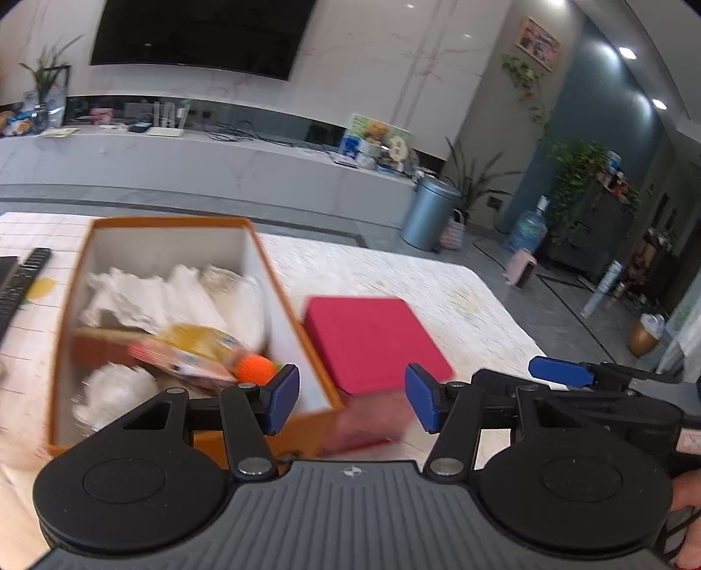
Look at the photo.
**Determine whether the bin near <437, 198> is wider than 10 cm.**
yes

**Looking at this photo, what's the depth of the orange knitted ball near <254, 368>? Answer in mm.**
Somewhere near 292 mm.

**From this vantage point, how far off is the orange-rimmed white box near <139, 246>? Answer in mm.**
Roughly 340 mm from the viewpoint.

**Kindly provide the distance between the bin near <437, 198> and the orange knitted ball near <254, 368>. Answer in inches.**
About 64.4 in apart.

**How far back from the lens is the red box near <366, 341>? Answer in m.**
The camera is 0.284 m from the red box near <366, 341>.

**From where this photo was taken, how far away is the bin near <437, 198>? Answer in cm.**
About 170.6 cm from the camera.

